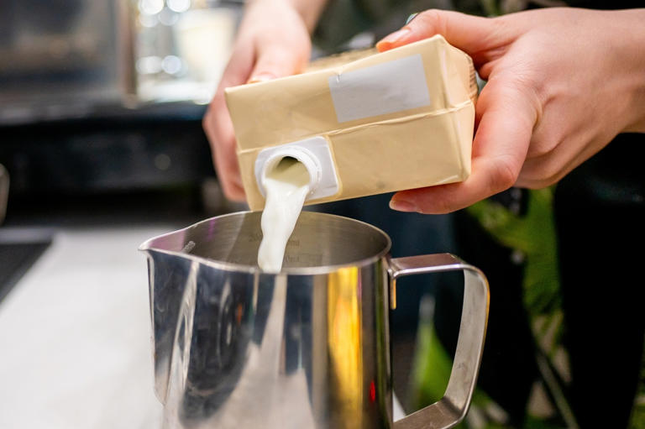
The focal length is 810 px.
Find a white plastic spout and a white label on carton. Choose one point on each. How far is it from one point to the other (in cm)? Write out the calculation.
White plastic spout: pixel (308, 159), depth ≈ 32.3 cm
White label on carton: pixel (380, 89), depth ≈ 30.4 cm
Gap across the image ≈ 3.7 cm
Depth gap = 32.3 − 30.4 = 1.9 cm
Total distance = √(gap across the image² + depth gap²) = √(3.7² + 1.9²) = 4.2 cm
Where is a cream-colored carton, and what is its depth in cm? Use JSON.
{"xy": [362, 122], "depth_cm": 31.2}
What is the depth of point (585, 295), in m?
0.456
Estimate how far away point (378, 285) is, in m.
0.295
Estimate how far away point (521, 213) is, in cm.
47.6
